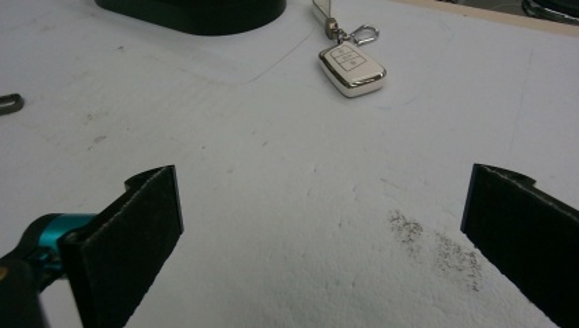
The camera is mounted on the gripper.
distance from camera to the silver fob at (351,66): 245 mm
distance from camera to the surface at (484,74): 257 mm
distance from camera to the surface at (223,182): 191 mm
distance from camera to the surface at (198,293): 147 mm
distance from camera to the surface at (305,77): 265 mm
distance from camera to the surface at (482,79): 252 mm
